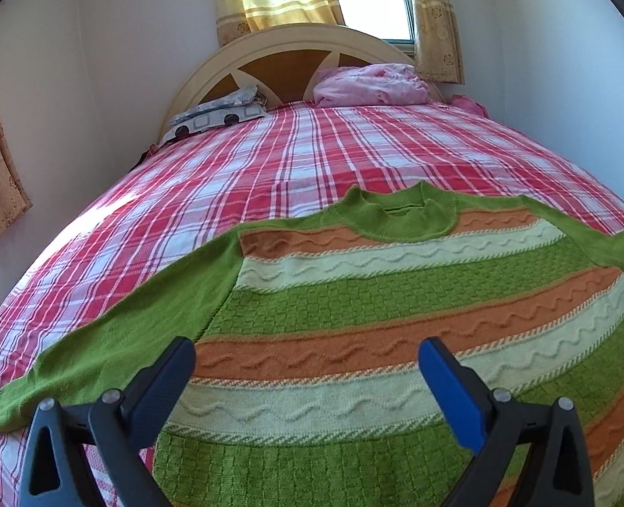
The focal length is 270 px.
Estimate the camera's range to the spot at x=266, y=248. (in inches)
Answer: 10.3 inches
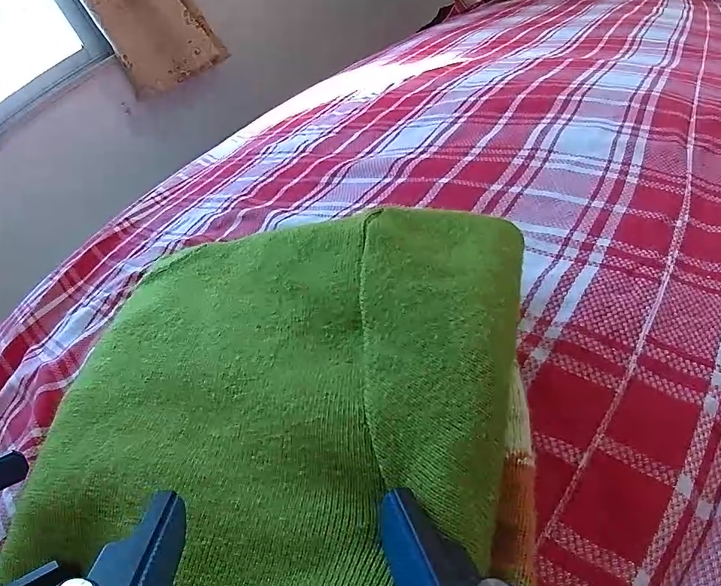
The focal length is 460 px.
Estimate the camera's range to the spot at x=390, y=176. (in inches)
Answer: 12.4 inches
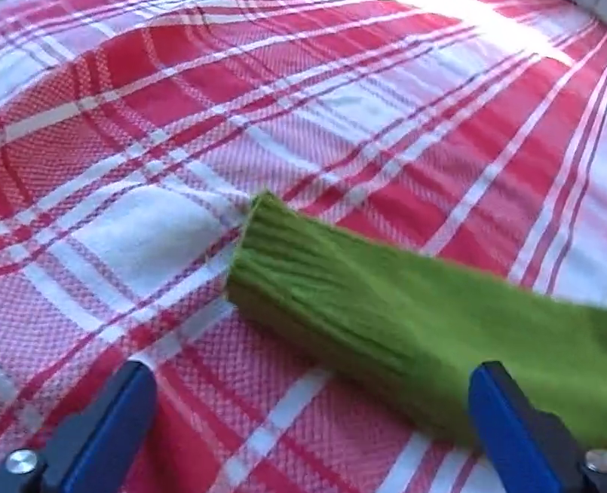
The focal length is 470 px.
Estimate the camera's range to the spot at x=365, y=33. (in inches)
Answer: 14.7 inches
